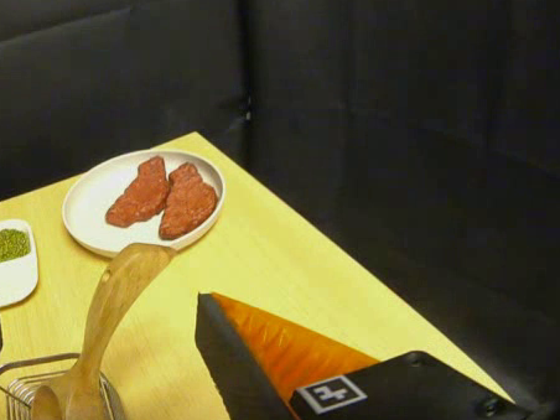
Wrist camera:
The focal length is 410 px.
Is it the case that the point at (257,133) is closer to the camera than the point at (192,205)? Return a boolean. Answer: False
Is it the case that the point at (252,123) is closer to the camera than the point at (182,177)? Return a boolean. Answer: False
Is it the case that the point at (196,383) is closer to the camera than the point at (270,150)? Return a boolean. Answer: True
How far is it from the point at (192,205) over to the point at (252,123)? Answer: Approximately 52.1 cm.
Using depth, how far is the point at (270,150) from the point at (157,182)? Answer: Approximately 48.8 cm.
